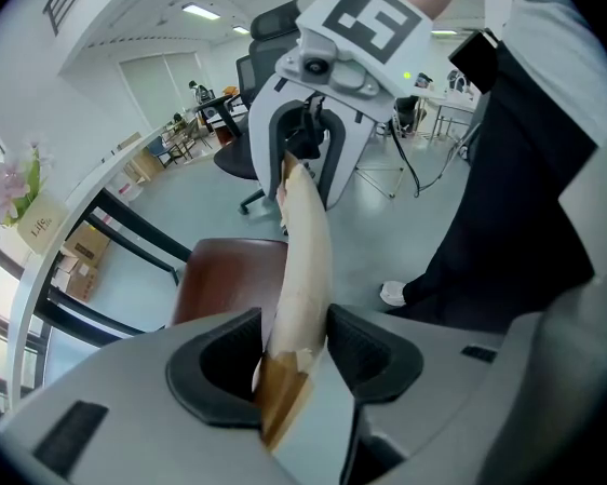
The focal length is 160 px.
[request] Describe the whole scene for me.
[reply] Two grippers hold a long, pale, curved object between them in a bright indoor room with a grey floor. A brown seat, a black office chair and a table with a flower pot are nearby, and a person in dark trousers stands on the right. More desks and chairs can be seen in the background.
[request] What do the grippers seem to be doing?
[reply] They seem to be holding a long, pale object at both ends, perhaps to pass it from one to the other.
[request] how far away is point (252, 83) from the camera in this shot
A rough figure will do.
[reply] 3 feet.
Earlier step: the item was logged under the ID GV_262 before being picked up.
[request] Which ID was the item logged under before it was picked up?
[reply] The item was logged under the ID GV_262.
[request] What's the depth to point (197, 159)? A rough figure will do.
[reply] 7 feet.
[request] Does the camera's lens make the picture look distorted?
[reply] Yes, it is a wide fisheye-style view that bends straight lines, especially near the edges.
